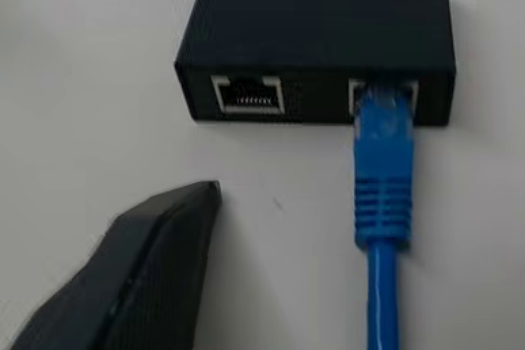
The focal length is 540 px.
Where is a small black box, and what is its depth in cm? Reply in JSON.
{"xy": [301, 19], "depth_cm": 11.4}
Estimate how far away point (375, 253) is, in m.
0.10
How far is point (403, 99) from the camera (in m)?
0.11
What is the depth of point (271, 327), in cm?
9.3
